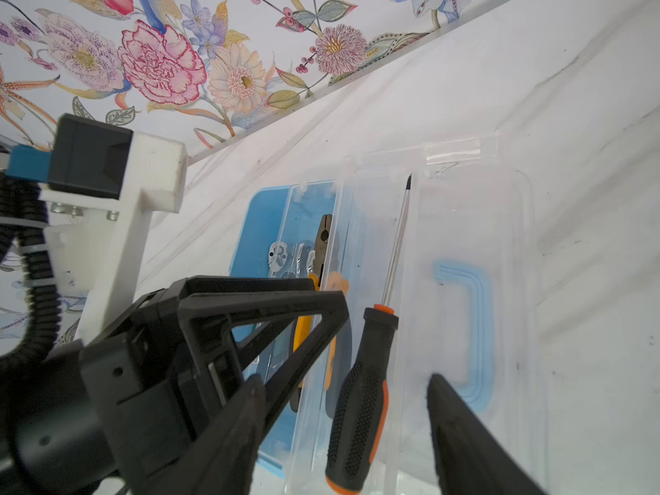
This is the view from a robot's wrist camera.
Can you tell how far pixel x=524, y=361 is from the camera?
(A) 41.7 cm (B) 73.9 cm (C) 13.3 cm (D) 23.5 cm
D

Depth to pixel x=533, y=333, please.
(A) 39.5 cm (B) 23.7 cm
B

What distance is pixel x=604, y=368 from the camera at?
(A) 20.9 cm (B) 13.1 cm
A

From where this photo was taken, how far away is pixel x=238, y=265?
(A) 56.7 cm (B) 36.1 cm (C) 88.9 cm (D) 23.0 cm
B

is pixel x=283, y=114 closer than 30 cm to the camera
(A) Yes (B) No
B

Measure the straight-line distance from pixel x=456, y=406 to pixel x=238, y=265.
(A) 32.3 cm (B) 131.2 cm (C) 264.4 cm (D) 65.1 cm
A

